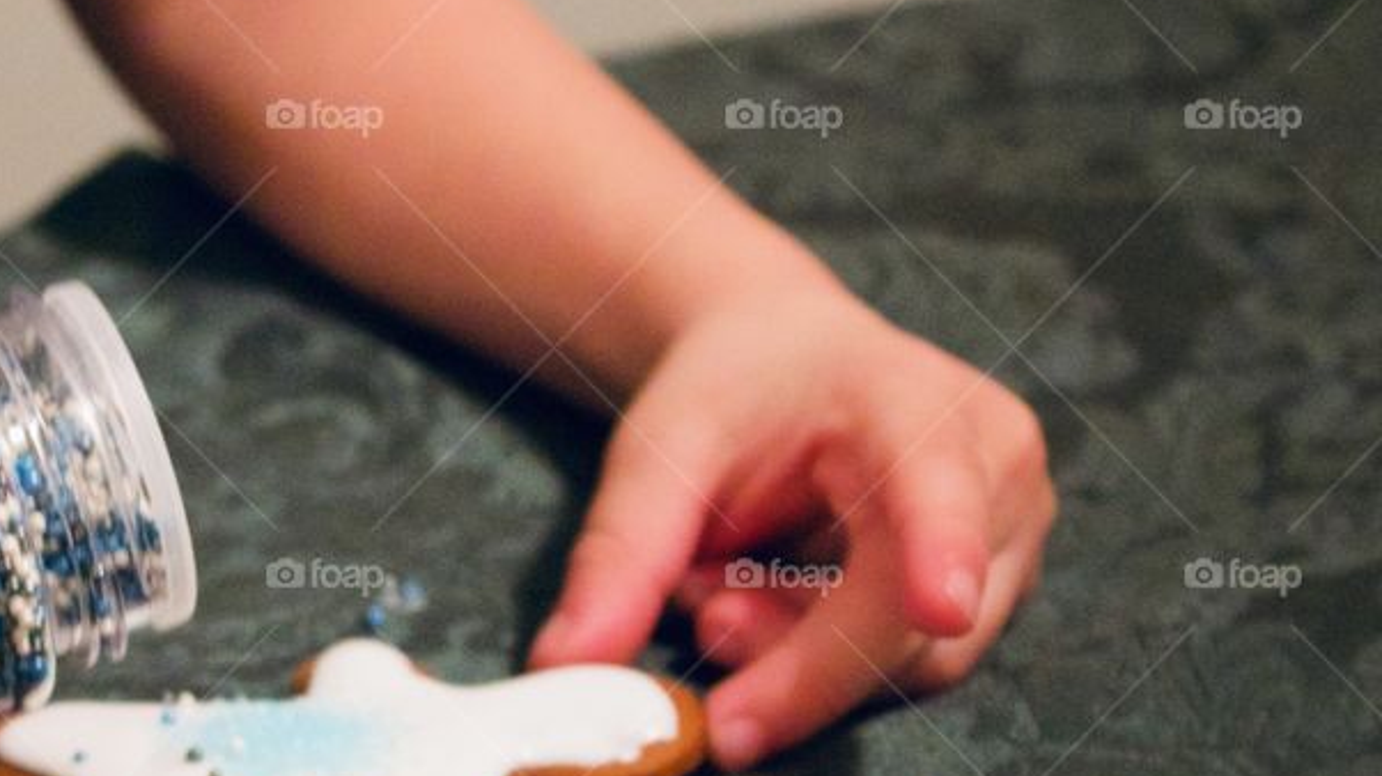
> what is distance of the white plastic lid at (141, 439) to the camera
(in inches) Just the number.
16.2
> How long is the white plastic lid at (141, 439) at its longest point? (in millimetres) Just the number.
47
